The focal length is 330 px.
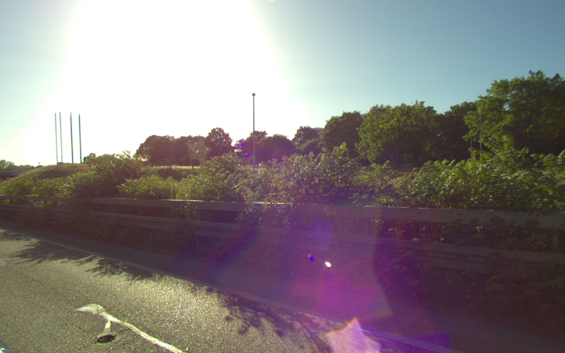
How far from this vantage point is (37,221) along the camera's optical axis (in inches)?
512

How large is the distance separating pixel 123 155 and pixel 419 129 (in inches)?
1662

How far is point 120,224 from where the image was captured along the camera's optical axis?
29.8 ft

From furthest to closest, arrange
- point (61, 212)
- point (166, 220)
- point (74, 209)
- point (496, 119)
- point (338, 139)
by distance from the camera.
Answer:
1. point (338, 139)
2. point (496, 119)
3. point (61, 212)
4. point (74, 209)
5. point (166, 220)

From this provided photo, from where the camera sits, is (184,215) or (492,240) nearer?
(492,240)

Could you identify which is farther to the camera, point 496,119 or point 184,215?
point 496,119

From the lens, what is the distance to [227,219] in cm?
799

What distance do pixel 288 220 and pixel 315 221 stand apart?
64 cm

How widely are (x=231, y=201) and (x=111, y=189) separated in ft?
22.4

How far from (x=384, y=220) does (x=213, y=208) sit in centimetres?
349

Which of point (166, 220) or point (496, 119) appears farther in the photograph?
point (496, 119)

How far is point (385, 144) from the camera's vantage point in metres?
52.7

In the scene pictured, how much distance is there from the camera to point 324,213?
5496mm

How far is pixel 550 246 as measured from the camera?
12.7ft

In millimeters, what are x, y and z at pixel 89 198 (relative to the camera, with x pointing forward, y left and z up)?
(10811, 6487, -713)

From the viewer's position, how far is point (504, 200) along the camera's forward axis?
4526 mm

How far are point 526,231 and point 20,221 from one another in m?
17.2

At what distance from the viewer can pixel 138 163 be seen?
12.5 meters

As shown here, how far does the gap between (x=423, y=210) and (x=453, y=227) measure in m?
0.85

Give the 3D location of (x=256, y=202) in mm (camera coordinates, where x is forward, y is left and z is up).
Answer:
(6349, 510, -488)

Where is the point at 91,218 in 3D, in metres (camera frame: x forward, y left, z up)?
(9.95, 5.89, -1.26)

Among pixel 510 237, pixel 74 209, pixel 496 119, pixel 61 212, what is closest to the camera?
pixel 510 237

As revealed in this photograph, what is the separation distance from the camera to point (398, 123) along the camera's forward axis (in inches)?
1988
